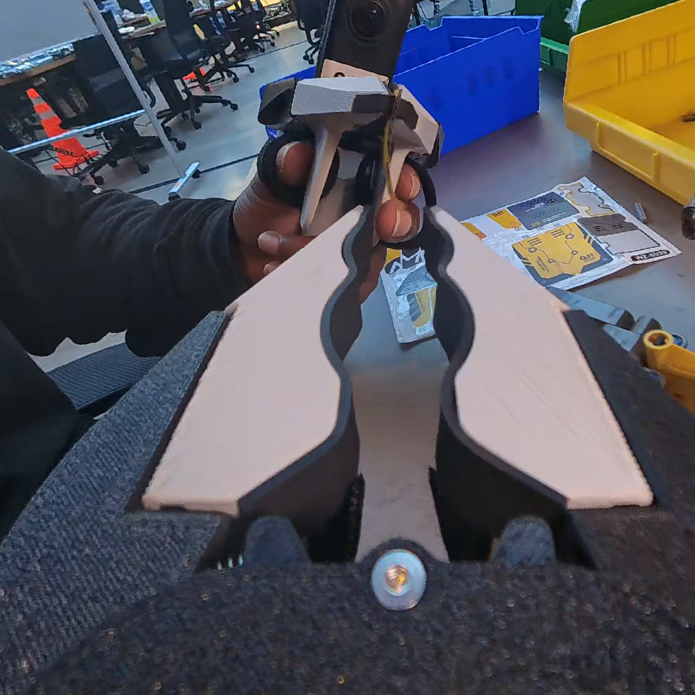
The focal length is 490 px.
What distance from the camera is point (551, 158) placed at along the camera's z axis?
0.43 metres

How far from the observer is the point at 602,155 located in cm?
39.7

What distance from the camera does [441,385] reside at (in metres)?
0.28

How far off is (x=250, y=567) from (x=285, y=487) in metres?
0.01

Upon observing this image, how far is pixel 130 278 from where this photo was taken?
1.173 feet

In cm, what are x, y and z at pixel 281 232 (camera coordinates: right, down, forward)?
(-3.4, -6.6, 26.9)

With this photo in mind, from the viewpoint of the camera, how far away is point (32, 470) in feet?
0.91

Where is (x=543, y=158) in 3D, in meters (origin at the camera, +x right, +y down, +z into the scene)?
(0.190, -0.183, 0.431)

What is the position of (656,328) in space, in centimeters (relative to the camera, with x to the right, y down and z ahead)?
(9.2, -0.6, 13.8)

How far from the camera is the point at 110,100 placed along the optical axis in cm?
322.3

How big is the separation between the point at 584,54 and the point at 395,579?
45.7cm

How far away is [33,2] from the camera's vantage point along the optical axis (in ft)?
7.50

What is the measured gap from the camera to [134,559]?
0.215 feet

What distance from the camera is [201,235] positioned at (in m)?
0.33
